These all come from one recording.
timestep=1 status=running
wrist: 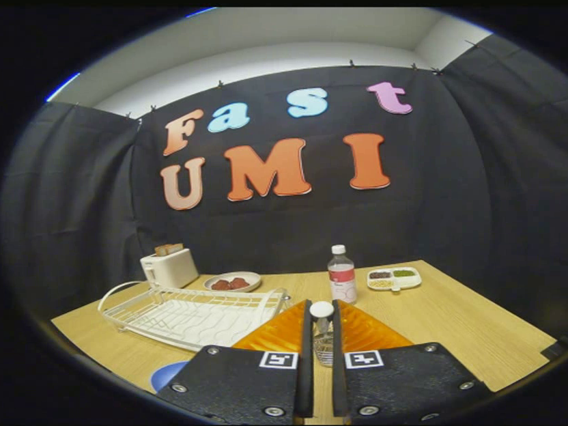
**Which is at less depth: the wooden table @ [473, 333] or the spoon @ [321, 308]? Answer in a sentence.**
Between the wooden table @ [473, 333] and the spoon @ [321, 308], the one closer to the camera is the spoon.

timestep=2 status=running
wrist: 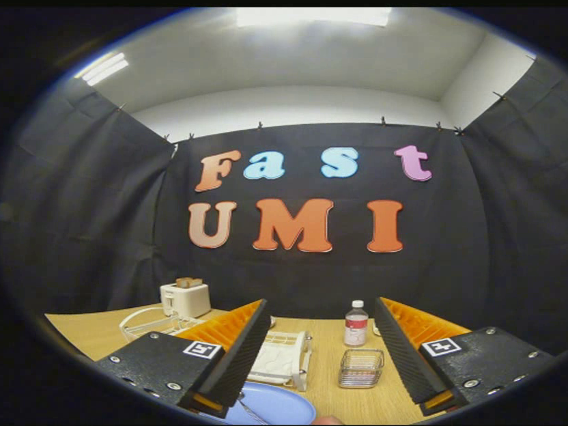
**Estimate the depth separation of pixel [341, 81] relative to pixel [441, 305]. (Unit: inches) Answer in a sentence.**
The difference in camera distance, pixel [341, 81] minus pixel [441, 305], is 39.0 inches.

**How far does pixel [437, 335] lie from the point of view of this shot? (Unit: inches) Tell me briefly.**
The distance between the lens and pixel [437, 335] is 2.7 inches.

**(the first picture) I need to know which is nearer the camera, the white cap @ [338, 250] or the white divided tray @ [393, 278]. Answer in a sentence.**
Between the white cap @ [338, 250] and the white divided tray @ [393, 278], the one that comes first in depth is the white cap.

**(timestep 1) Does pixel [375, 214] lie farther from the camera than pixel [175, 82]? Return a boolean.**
false

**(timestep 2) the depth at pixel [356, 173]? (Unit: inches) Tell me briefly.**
Looking through the camera, pixel [356, 173] is about 36.8 inches away.

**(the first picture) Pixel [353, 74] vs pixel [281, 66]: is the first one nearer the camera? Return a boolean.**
true

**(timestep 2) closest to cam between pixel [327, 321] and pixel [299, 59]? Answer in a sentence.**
Of the two, pixel [327, 321] and pixel [299, 59], the one nearest the camera is pixel [327, 321].

